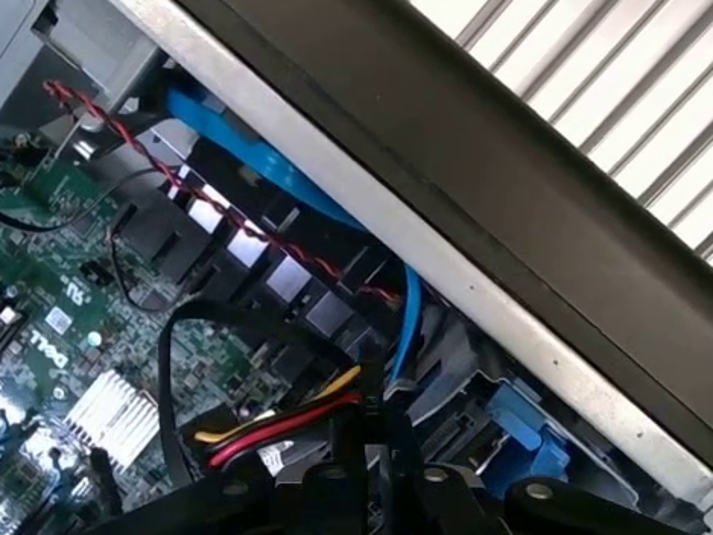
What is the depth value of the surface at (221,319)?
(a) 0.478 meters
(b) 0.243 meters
(b) 0.243 meters

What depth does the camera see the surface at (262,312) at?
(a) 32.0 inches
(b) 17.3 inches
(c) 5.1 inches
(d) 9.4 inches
(d) 9.4 inches

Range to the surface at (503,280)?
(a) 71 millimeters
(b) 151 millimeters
(b) 151 millimeters

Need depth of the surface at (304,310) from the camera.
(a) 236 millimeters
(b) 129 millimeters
(a) 236 millimeters

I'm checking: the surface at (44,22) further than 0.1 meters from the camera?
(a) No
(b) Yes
(b) Yes

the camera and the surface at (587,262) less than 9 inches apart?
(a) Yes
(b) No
(a) Yes

